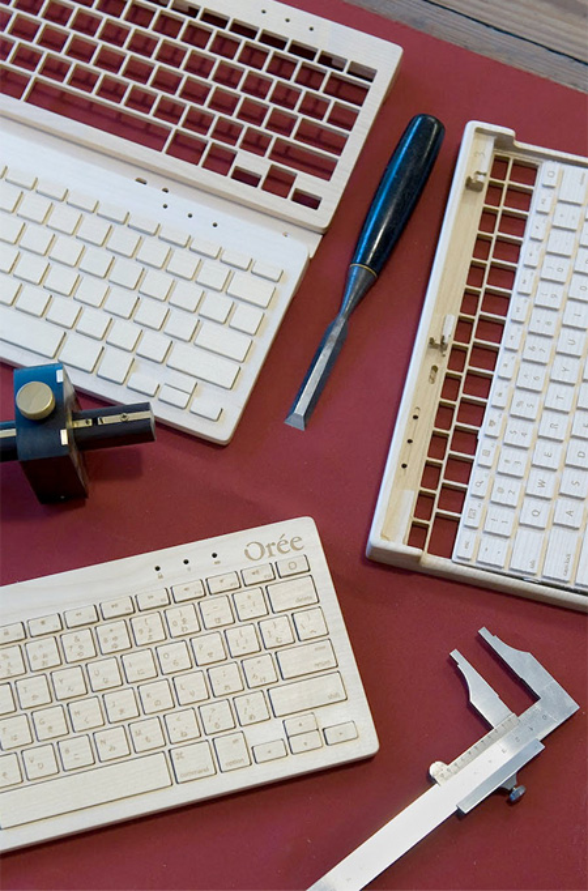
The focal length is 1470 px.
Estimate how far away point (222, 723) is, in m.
0.791
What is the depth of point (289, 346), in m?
0.885
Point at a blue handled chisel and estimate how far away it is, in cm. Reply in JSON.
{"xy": [373, 246], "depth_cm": 88.5}
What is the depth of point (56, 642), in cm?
80.1
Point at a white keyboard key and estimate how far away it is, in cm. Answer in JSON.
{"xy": [307, 694], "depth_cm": 79.9}
